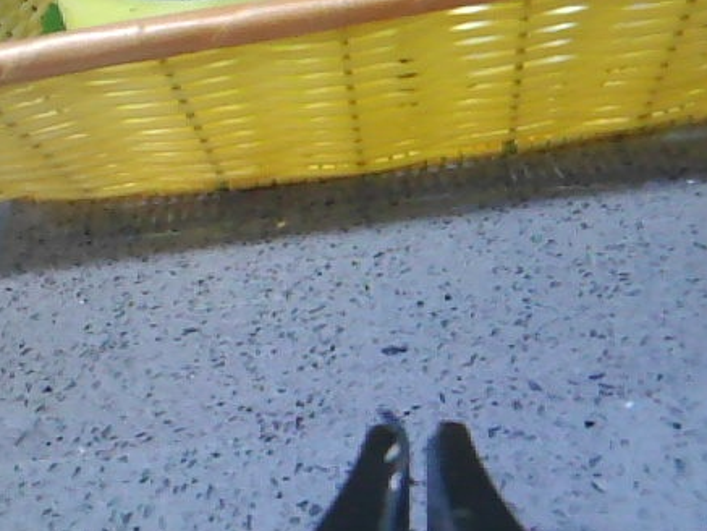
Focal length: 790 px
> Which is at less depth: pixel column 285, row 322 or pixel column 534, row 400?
pixel column 534, row 400
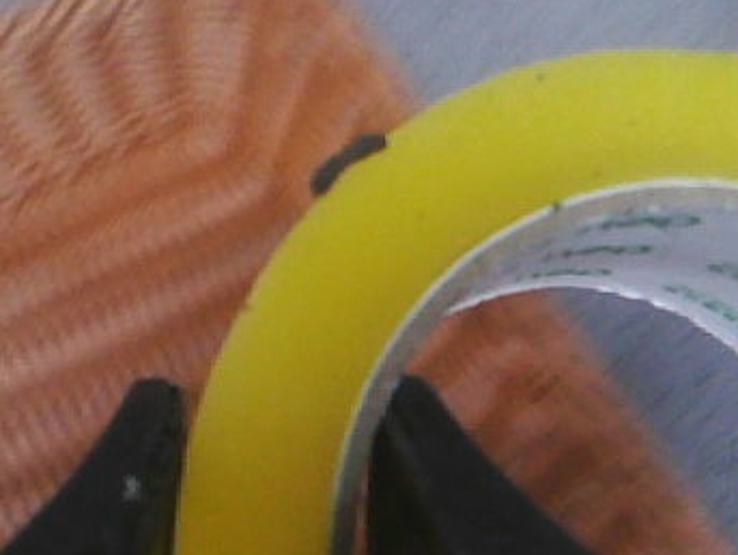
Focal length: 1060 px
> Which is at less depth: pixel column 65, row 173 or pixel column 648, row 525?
pixel column 648, row 525
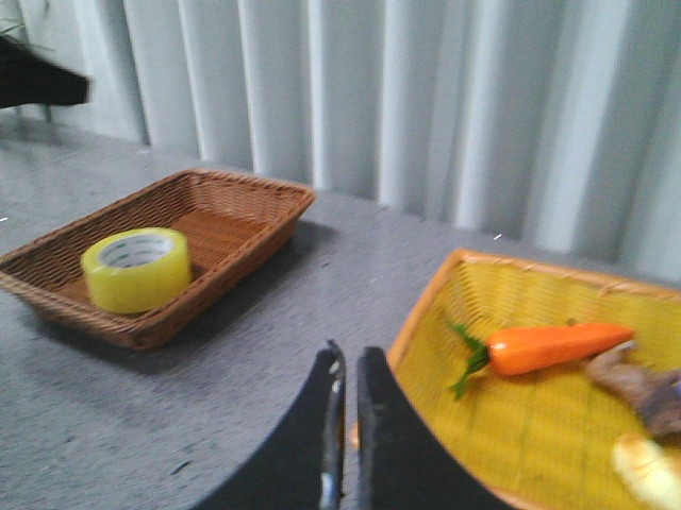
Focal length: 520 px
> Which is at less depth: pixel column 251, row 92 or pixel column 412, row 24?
pixel column 412, row 24
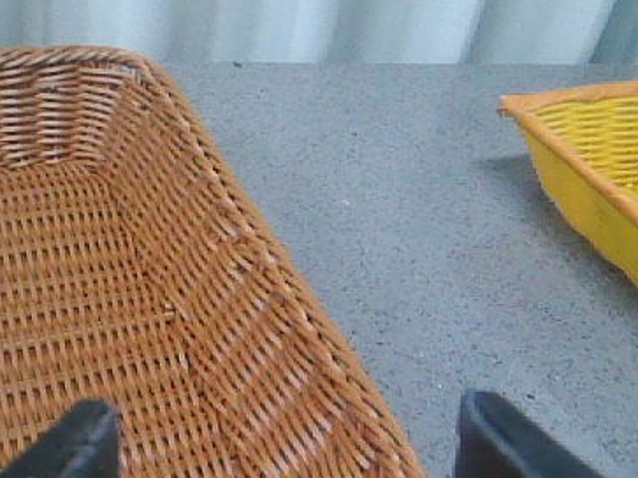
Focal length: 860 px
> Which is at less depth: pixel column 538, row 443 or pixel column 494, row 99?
pixel column 538, row 443
